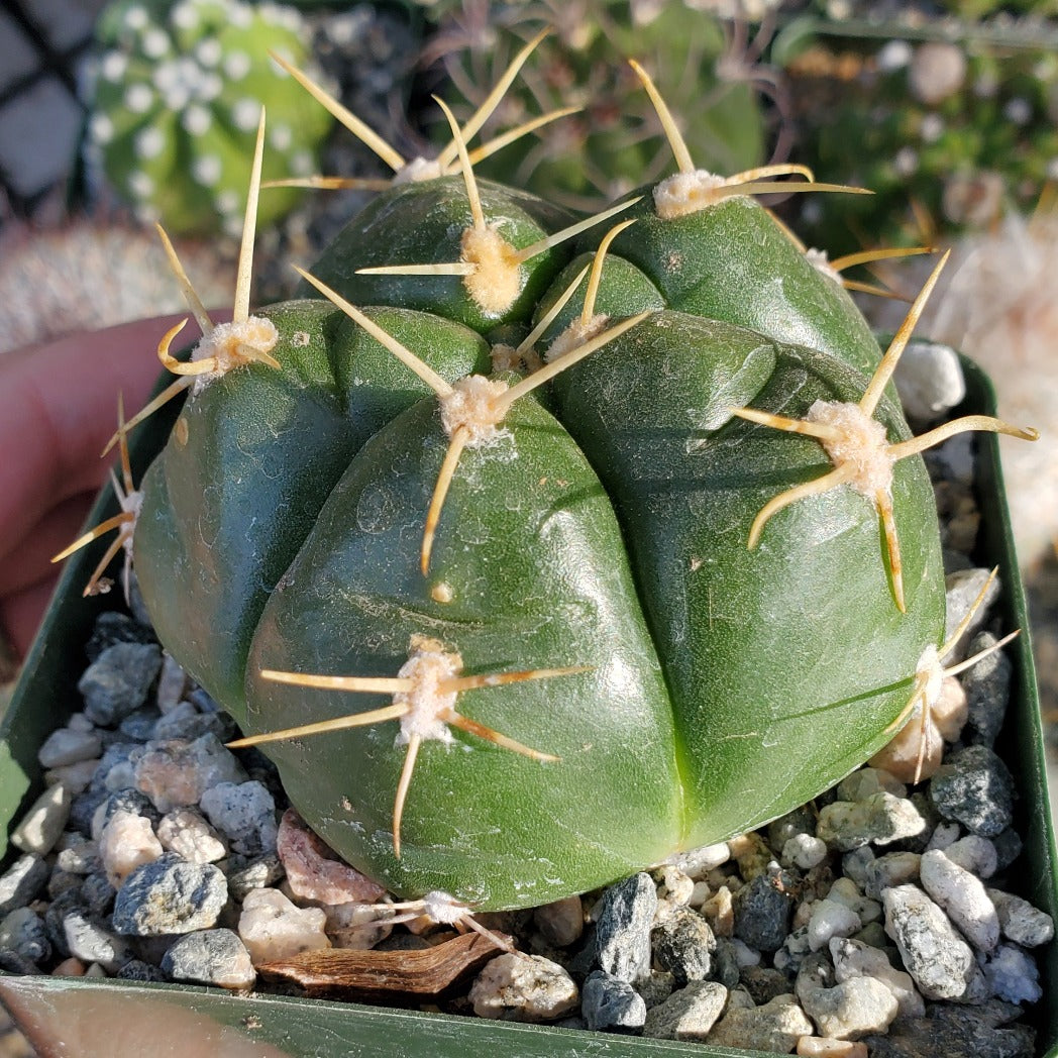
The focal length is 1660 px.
Compared with the white woolly areole located at (426, 693), is the speckled stone located at (170, 897) closer to the camera? No
Now determine: the dark gray gravel stone located at (986, 691) or the green cactus located at (551, 538), which is farther from the camera? The dark gray gravel stone
is the white pebble located at (961, 900) closer than 40 cm to the camera Yes
For this image, determine the depth of the gray pebble located at (869, 821). [centimetres] Round it. 16 cm
what depth is the spot at (237, 785) at
[centimetres] Round it. 17 cm
